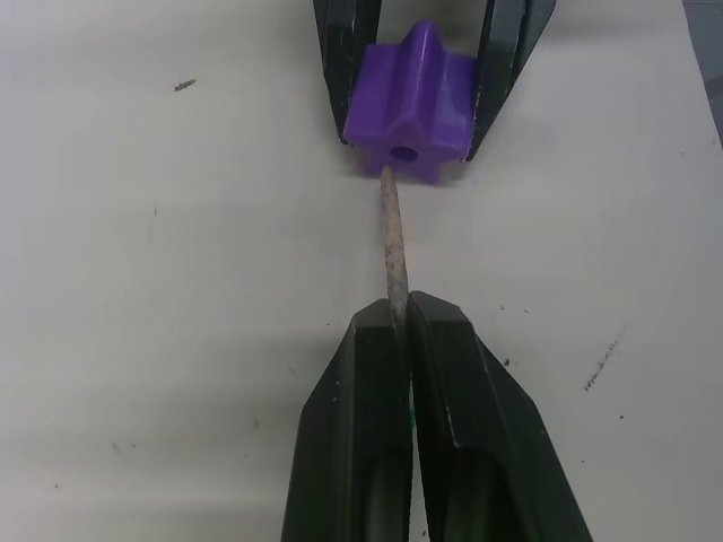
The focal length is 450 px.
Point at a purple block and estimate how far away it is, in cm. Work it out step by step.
Location: (410, 107)
Edges: (354, 91), (471, 107)
Size in the image = √((471 − 354)² + (107 − 91)²) = 118 px
Actual size ≈ 3.0 cm
Depth = focal length × actual size ÷ size in the image = 450 × 3.0 ÷ 118 = 11.4 cm
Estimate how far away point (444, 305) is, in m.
0.089
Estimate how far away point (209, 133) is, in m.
0.135
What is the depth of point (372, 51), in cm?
11.7
